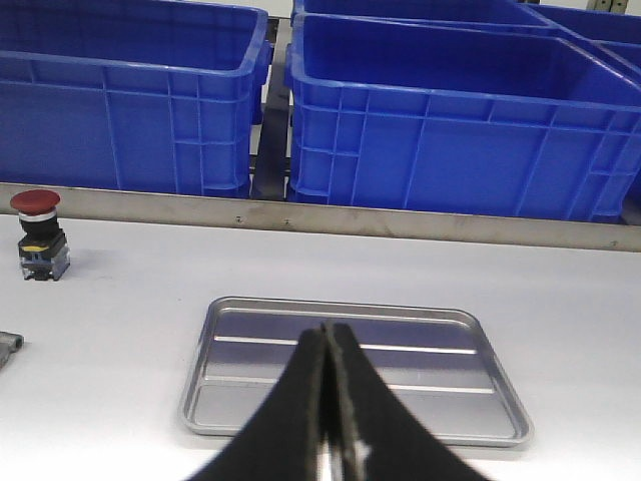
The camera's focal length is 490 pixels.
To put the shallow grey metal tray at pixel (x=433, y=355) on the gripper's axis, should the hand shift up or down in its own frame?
down

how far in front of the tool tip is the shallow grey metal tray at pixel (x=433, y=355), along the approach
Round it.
25 cm

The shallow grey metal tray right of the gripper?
yes

